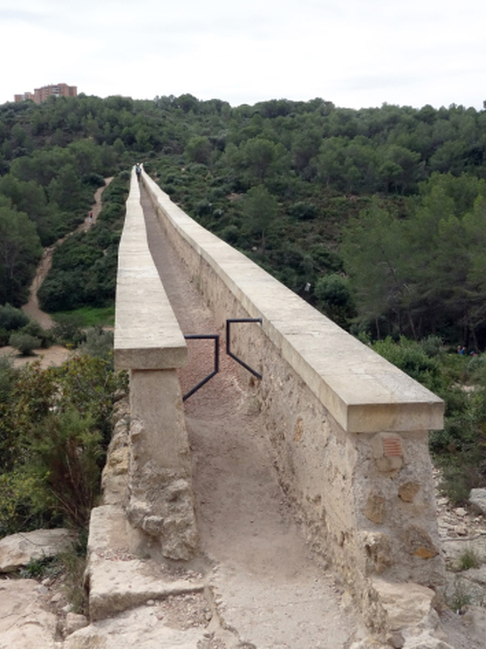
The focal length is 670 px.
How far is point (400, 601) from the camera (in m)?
2.713
